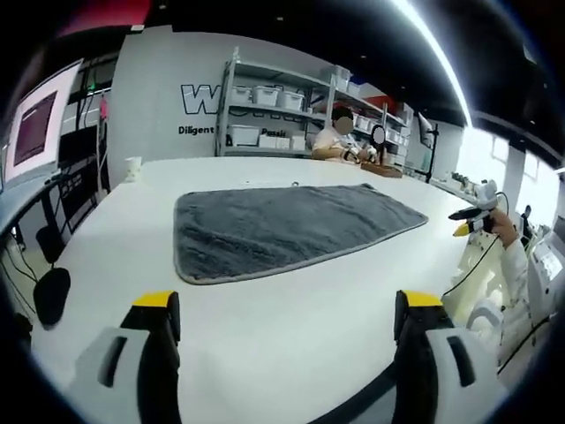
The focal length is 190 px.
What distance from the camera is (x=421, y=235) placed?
387 millimetres

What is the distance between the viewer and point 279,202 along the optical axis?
0.45 m

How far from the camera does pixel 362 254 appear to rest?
295 mm

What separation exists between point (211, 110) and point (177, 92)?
0.62 m

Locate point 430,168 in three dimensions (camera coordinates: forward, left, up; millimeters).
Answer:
(1683, -1724, 519)

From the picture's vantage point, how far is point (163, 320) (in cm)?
6.5

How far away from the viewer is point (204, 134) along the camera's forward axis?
235.4 centimetres

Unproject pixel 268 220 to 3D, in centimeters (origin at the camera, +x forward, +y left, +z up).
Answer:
(35.9, 3.3, -1.7)

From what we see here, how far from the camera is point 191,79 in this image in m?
1.87

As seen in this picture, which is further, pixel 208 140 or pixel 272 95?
pixel 208 140

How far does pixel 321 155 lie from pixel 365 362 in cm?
169.3

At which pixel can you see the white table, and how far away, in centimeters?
(265, 327), 15.6 centimeters

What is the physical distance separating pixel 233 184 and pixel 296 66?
3.14 m

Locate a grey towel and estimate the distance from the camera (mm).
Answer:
(282,229), 334 mm

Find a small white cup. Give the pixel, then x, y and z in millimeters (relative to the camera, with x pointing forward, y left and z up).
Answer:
[132, 168], at (477, 539, 153)

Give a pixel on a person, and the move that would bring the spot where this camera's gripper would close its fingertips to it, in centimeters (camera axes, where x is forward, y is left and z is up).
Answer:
(340, 140), offset (157.0, -54.0, 75.2)

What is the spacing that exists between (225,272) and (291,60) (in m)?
3.49

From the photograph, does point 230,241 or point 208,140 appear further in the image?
point 208,140

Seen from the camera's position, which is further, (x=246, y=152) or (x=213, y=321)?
(x=246, y=152)

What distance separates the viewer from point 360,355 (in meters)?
0.13

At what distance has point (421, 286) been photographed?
21.8cm
